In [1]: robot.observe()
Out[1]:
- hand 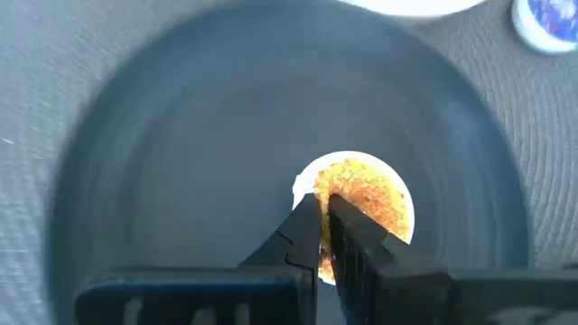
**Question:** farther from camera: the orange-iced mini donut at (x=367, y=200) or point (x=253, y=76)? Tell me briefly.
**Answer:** point (x=253, y=76)

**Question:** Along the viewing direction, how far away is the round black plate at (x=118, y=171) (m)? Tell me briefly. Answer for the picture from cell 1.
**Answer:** Approximately 0.120 meters.

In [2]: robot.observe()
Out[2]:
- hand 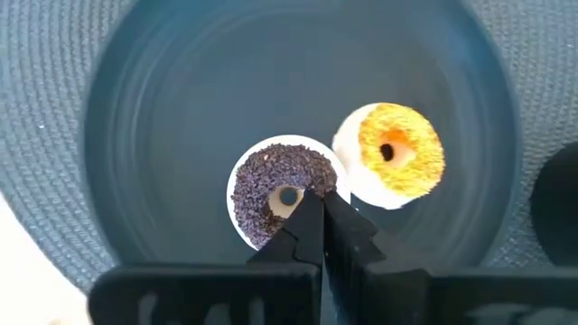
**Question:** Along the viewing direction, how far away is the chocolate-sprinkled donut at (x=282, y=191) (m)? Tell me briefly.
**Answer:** I'd say 0.117 meters.

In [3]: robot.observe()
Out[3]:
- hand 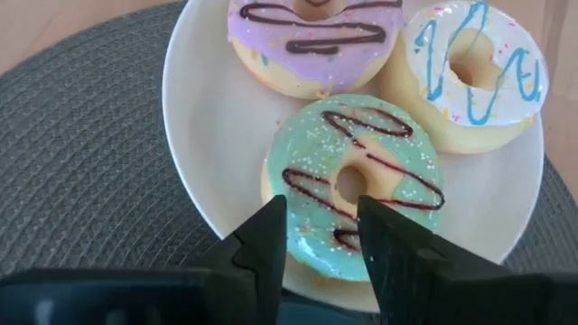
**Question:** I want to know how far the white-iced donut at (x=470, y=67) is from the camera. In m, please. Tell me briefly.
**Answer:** 0.153 meters, roughly.

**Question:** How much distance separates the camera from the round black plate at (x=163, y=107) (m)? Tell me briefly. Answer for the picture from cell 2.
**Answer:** It's about 0.145 meters away.

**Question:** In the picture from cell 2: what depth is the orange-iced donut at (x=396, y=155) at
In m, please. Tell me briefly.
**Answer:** Estimated at 0.132 meters.

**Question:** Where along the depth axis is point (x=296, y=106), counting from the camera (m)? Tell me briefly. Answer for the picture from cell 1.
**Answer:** Its depth is about 0.143 meters.

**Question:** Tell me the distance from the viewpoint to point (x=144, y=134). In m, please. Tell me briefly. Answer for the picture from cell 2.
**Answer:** 0.141 meters or so.

